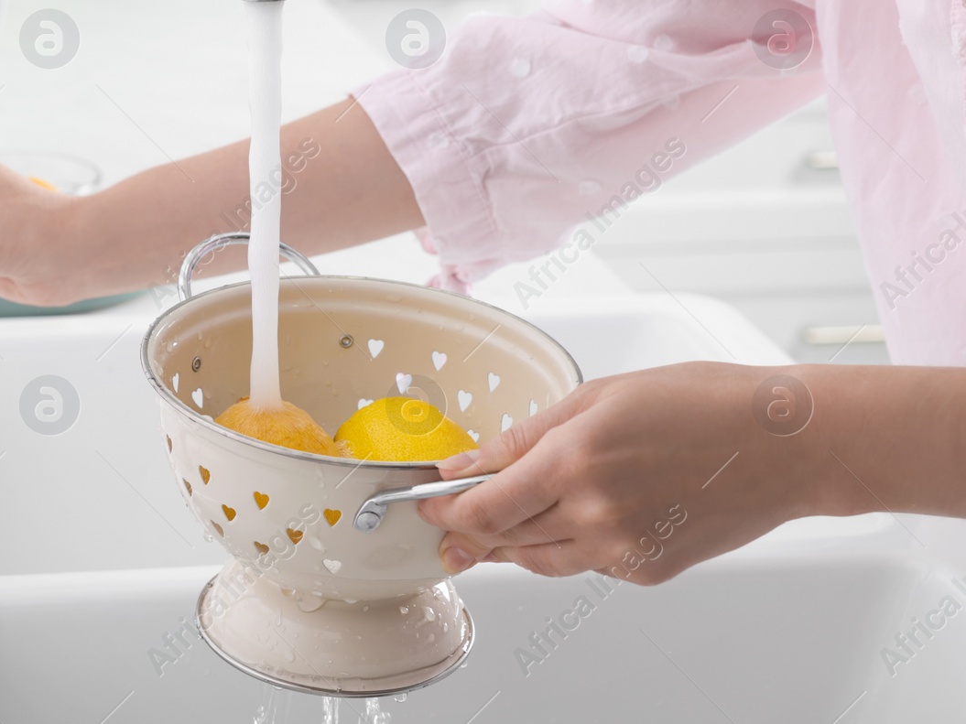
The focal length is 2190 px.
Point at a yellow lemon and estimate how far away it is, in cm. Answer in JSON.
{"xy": [279, 426], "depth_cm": 90.6}
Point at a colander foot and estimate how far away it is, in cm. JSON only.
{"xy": [333, 636], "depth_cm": 88.4}
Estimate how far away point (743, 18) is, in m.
1.18
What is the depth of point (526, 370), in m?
0.92
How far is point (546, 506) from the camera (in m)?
0.85
